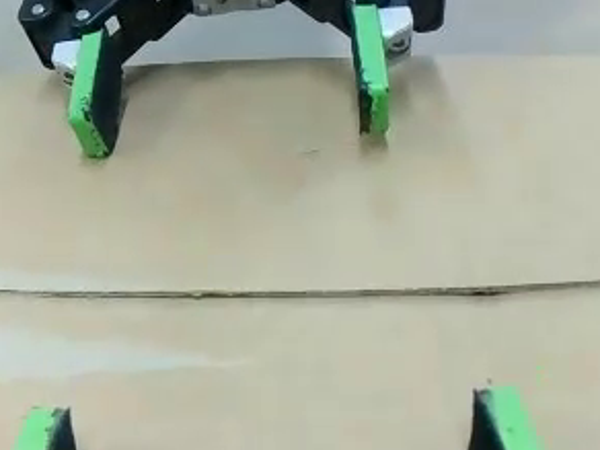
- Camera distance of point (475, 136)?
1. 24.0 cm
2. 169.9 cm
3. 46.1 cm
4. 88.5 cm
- 1
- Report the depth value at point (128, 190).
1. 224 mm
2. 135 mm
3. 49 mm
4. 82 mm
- 1
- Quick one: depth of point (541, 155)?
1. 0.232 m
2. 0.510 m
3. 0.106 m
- 1
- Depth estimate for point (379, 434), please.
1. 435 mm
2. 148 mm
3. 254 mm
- 2
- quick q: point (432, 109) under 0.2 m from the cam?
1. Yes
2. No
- 2
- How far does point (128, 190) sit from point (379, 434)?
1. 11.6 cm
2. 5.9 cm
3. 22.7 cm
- 1
